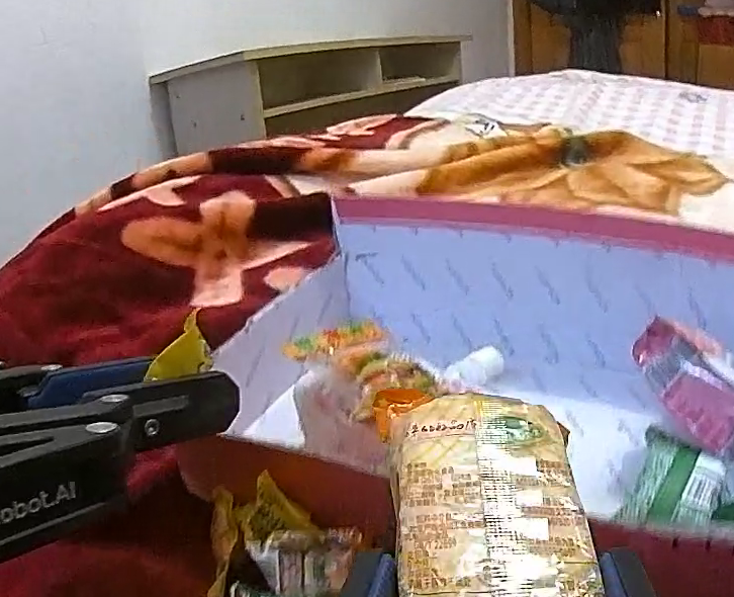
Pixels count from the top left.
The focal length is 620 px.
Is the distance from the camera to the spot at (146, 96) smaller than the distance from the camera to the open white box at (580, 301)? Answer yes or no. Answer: no
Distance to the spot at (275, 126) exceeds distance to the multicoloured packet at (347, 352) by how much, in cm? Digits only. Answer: 134.3
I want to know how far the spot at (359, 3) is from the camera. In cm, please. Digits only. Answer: 227.4
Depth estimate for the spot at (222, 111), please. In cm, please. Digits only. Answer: 156.6
